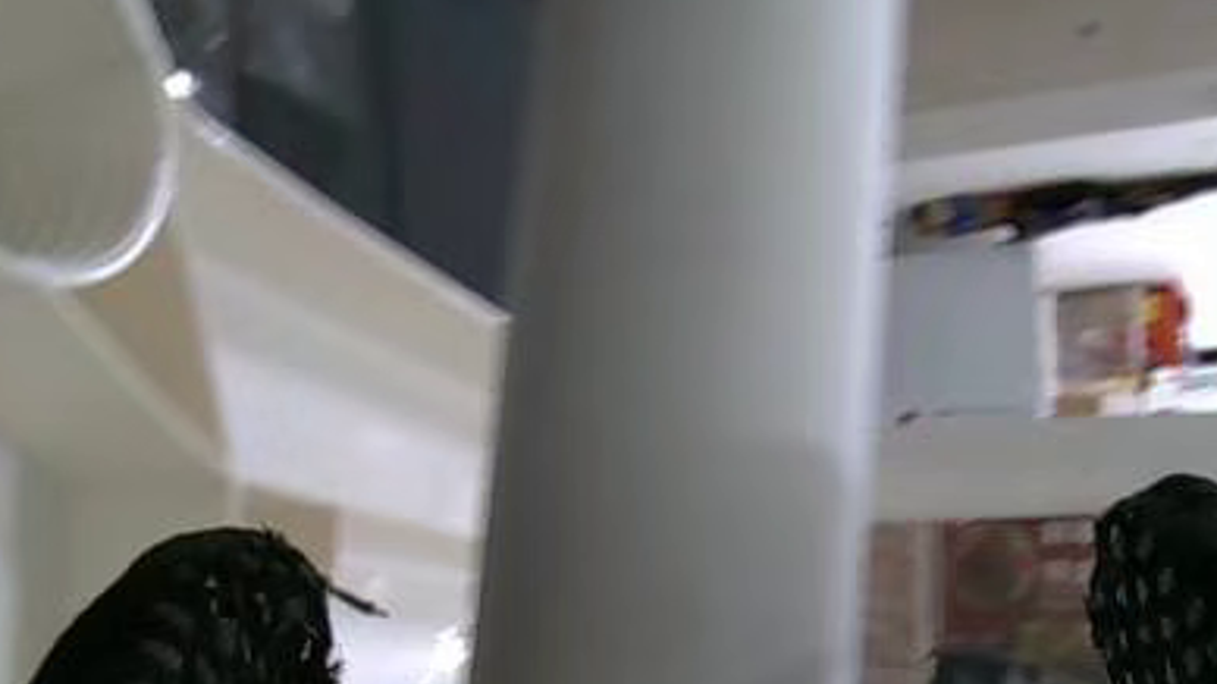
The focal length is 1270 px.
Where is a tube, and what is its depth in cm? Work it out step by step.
Pixel: (685, 553)
Edge pixels: (490, 503), (868, 534)
Size in pixels = √((868 - 490)² + (534 - 503)²) = 379 px
Real size ≈ 2.6 cm
Distance from the camera = focal length × real size / size in pixels = 1270 × 2.6 / 379 = 8.7 cm
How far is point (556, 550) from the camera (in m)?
0.08
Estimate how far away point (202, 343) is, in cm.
19.9
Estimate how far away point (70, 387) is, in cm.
18.3
